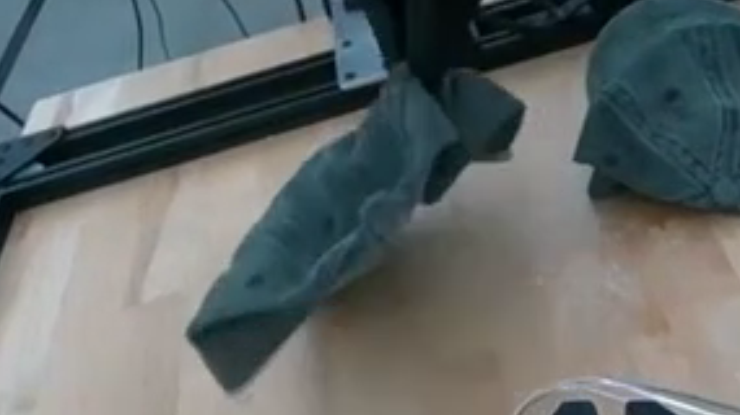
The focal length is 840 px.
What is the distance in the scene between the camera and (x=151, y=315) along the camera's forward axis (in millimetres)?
579

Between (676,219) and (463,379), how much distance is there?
0.164 meters

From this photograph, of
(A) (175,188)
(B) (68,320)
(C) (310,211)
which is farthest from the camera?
(A) (175,188)

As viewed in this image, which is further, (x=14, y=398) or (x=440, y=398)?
(x=14, y=398)

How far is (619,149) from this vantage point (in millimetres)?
489

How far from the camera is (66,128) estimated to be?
79.7cm

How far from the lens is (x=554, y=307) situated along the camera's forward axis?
467 millimetres

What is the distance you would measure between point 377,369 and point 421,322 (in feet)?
0.128

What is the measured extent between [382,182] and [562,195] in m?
0.175

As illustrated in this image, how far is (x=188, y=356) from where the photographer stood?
1.761ft

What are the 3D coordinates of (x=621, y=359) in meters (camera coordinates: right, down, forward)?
(0.132, 0.080, 0.424)

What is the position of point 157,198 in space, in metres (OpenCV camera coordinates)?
(-0.159, -0.005, 0.688)

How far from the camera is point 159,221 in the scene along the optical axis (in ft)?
2.169

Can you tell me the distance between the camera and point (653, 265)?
46.6 cm

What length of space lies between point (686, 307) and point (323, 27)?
48.9 cm

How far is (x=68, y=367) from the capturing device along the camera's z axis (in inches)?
22.33

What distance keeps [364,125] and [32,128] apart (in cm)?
51.0

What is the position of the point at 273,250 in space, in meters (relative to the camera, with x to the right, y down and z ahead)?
(-0.043, 0.021, 0.411)

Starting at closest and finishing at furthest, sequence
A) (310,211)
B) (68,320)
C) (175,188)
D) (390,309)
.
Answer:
(310,211) → (390,309) → (68,320) → (175,188)

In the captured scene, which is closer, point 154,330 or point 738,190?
point 738,190

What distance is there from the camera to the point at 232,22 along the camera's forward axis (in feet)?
10.375

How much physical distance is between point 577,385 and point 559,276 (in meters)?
0.082
